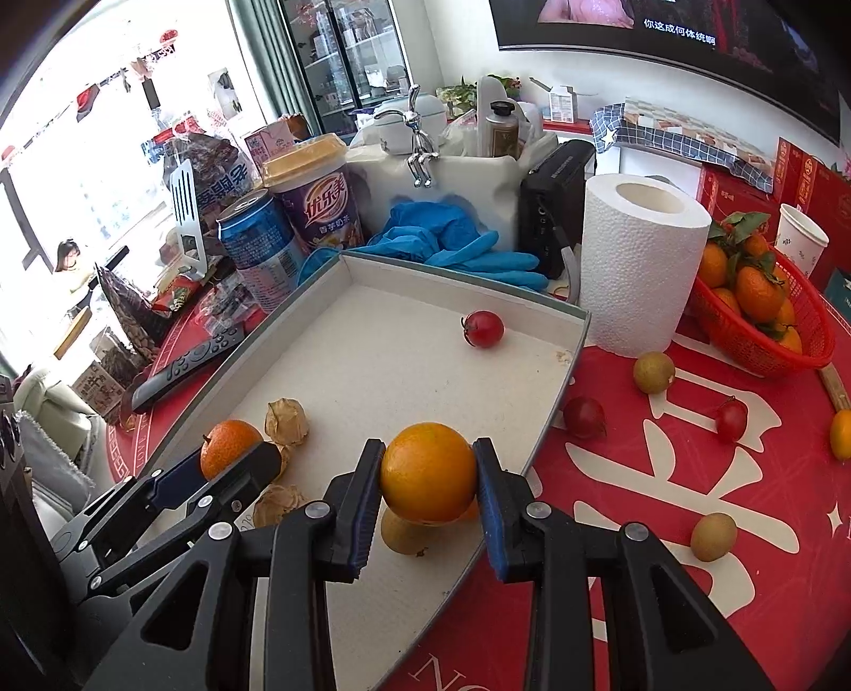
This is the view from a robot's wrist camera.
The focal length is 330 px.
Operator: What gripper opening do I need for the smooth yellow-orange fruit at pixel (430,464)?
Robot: around 3.0 cm
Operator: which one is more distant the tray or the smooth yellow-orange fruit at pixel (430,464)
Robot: the tray
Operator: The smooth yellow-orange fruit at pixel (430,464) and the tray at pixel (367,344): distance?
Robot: around 15.5 cm
